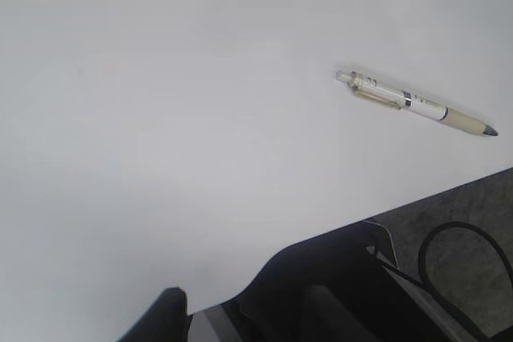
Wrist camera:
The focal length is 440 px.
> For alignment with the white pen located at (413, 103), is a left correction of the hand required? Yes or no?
No
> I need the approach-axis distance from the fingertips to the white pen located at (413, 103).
25.7 centimeters
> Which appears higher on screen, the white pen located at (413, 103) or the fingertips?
The white pen located at (413, 103)
